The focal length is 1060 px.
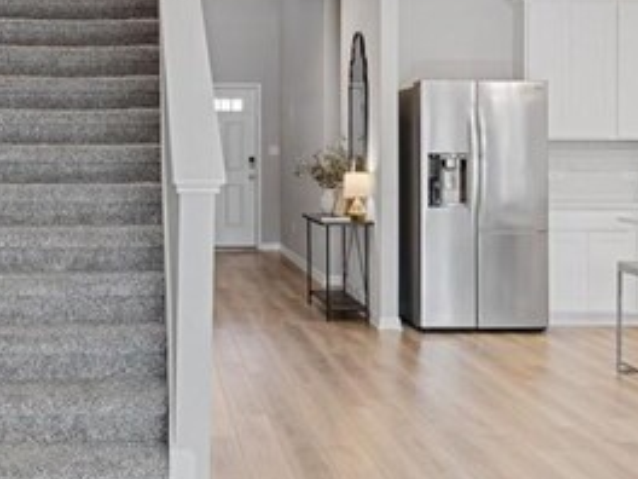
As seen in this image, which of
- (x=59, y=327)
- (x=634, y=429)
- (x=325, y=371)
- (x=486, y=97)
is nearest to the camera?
(x=59, y=327)

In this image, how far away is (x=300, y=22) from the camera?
11.0m

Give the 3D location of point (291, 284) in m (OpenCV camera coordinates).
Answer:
(-0.26, 0.40, 9.64)

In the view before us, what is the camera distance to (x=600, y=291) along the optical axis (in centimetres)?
805

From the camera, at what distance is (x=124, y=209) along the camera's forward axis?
476cm

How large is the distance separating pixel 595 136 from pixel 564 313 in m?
1.32

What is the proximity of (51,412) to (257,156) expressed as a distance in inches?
334

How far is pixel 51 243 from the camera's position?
4.48m

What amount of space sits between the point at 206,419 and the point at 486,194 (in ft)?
14.0

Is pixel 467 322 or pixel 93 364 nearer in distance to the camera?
pixel 93 364

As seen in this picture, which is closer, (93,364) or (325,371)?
(93,364)

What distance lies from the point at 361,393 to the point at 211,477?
1.60m

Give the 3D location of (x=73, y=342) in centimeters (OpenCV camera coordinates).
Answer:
(-96, 41, 411)

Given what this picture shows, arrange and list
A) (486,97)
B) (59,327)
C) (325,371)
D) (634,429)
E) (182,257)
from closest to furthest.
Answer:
1. (182,257)
2. (59,327)
3. (634,429)
4. (325,371)
5. (486,97)

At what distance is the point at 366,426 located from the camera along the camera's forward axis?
5.03 m

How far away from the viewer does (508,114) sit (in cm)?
758

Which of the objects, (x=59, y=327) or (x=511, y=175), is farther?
(x=511, y=175)

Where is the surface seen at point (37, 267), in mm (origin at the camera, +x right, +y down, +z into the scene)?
(-1214, 125, 4472)

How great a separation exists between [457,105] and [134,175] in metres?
3.16

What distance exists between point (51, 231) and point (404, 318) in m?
3.86

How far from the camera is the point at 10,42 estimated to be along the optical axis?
565 cm

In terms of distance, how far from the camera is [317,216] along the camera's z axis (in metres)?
8.45

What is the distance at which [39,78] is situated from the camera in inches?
215
